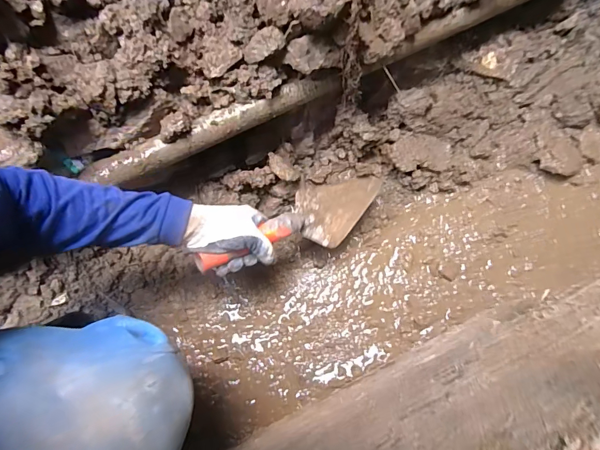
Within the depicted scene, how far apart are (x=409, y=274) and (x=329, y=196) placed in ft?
0.69

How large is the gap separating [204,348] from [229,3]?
55.0cm

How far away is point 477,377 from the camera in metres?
0.35

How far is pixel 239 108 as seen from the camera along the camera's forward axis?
0.59 metres

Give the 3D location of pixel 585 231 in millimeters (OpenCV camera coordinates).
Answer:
(547, 13, 759)

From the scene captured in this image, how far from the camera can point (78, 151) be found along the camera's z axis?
21.25 inches

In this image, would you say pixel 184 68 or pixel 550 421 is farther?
pixel 184 68

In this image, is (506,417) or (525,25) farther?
(525,25)

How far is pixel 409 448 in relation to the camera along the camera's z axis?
0.29 meters

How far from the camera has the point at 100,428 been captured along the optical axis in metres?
0.28

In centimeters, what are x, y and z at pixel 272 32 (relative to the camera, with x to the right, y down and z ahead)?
(-3.8, -26.6, 53.9)

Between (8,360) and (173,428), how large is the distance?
0.489 feet

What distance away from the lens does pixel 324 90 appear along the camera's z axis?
63.4 cm

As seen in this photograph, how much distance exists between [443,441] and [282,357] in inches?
16.98

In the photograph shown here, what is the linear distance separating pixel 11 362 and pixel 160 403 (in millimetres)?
131

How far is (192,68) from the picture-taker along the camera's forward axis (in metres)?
0.57

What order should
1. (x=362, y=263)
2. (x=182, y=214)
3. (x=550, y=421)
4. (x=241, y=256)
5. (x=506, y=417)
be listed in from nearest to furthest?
(x=550, y=421) < (x=506, y=417) < (x=182, y=214) < (x=241, y=256) < (x=362, y=263)

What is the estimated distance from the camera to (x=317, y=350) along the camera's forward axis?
688mm

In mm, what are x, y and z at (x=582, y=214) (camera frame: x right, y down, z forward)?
(546, -20, 767)

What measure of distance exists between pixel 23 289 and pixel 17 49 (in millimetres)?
366

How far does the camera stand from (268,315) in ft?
2.30

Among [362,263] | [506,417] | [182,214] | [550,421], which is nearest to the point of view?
[550,421]

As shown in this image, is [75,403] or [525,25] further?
[525,25]
